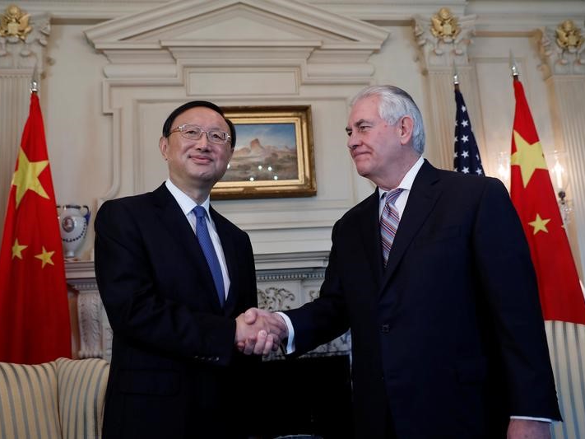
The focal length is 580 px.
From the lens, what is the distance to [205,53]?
16.1ft

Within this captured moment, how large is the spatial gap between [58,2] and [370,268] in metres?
4.10

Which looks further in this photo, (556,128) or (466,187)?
(556,128)

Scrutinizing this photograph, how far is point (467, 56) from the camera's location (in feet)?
17.5

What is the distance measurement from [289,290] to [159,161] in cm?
148

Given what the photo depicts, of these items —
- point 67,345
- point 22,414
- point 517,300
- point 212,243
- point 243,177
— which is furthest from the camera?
point 243,177

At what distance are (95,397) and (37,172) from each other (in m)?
2.05

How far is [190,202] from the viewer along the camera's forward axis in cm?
216

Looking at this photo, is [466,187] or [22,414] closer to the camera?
[466,187]

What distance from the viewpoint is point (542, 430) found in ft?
5.30

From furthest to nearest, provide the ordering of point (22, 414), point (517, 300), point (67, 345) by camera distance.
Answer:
point (67, 345) > point (22, 414) > point (517, 300)

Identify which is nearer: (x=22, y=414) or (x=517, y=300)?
(x=517, y=300)

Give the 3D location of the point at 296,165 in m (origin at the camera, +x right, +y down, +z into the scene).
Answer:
(0.03, -0.44, 4.79)

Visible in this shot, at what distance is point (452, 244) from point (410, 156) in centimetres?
44

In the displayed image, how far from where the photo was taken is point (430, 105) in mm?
5126

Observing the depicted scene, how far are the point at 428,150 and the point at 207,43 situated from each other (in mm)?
2102

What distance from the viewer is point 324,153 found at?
4.89 metres

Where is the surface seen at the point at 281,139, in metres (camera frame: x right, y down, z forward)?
(-0.09, -0.66, 4.82)

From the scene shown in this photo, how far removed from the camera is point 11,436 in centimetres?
249

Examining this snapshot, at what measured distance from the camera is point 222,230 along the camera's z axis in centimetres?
223

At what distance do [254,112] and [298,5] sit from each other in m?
1.05

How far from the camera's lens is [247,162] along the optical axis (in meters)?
4.73

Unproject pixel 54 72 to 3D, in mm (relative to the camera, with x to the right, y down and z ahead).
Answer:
(-1957, -1205, 4726)
